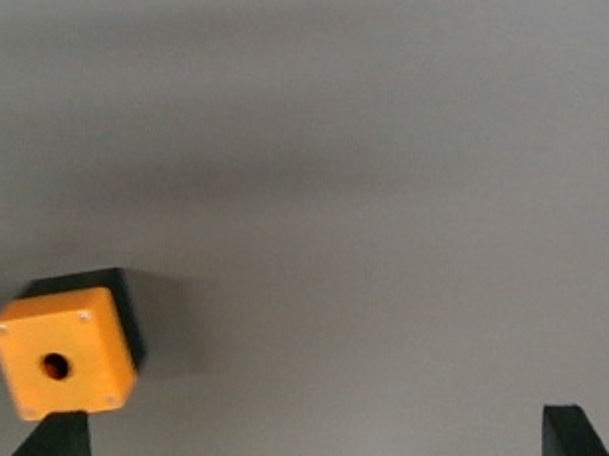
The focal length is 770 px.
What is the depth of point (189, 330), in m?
0.568
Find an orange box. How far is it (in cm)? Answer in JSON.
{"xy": [60, 345], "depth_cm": 50.4}
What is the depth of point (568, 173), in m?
0.524
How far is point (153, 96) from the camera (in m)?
0.517
